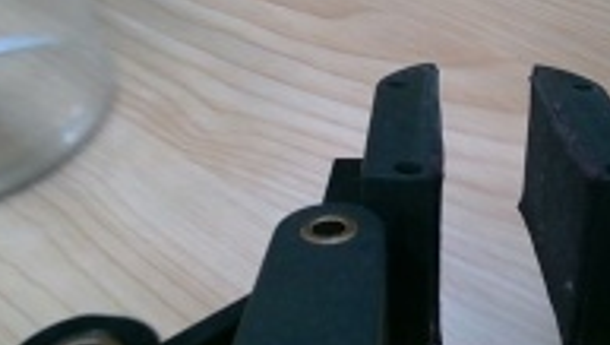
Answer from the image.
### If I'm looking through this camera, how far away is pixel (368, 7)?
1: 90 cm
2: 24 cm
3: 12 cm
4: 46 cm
2: 24 cm

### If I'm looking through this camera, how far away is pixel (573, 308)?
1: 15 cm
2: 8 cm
2: 8 cm

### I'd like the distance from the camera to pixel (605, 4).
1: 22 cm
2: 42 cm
1: 22 cm

